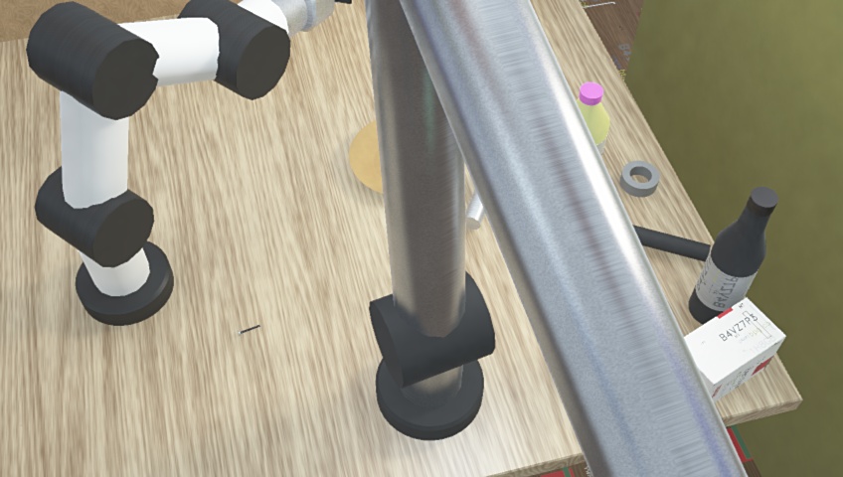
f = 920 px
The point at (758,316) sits 1.111 metres from the camera.
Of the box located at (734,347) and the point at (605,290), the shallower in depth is the point at (605,290).
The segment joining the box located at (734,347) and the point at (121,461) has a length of 0.734 metres.
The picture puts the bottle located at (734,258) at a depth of 1.080 metres.
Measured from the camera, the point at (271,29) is 1.032 metres away.
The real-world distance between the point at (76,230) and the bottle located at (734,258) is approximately 0.764 metres.
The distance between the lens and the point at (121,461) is 1.077 metres.
